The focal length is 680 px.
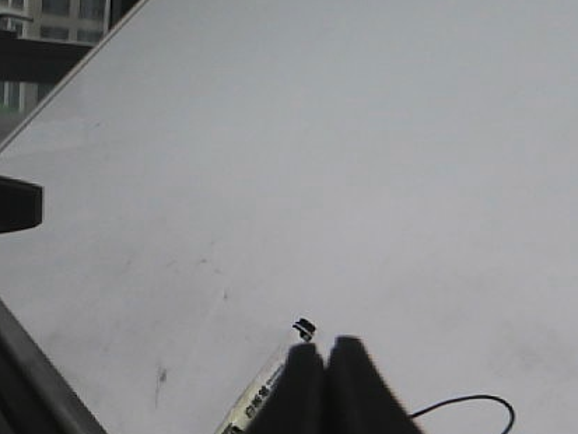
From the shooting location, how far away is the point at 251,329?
1.657 ft

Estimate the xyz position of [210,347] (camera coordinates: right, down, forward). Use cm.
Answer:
(-5.8, 9.7, 51.6)

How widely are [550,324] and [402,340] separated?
0.09 meters

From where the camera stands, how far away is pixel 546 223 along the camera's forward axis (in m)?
0.42

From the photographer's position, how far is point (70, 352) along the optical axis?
0.60 metres

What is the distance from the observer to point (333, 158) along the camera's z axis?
0.56 metres

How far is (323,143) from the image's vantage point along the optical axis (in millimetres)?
583

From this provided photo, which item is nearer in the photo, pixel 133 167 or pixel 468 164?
pixel 468 164

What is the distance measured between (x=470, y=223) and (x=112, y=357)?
12.09 inches

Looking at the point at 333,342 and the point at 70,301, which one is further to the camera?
the point at 70,301

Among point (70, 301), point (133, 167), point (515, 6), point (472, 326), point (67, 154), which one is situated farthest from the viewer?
point (67, 154)

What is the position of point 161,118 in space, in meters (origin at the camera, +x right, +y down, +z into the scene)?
(-0.137, -0.107, 0.749)

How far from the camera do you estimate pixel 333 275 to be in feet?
1.62

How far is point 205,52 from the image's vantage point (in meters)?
0.78

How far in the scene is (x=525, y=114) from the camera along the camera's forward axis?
1.581ft

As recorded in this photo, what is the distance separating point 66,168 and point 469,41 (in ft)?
1.55

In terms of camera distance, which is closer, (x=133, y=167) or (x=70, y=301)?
(x=70, y=301)

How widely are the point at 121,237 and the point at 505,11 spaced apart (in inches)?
15.74

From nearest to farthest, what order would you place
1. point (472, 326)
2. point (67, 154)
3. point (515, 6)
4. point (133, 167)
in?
point (472, 326)
point (515, 6)
point (133, 167)
point (67, 154)

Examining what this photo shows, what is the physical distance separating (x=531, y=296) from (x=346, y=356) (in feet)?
1.07

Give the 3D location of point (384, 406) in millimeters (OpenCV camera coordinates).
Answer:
(12, 25, 90)

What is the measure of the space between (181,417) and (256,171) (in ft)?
0.73

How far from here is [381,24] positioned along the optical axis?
2.081 ft
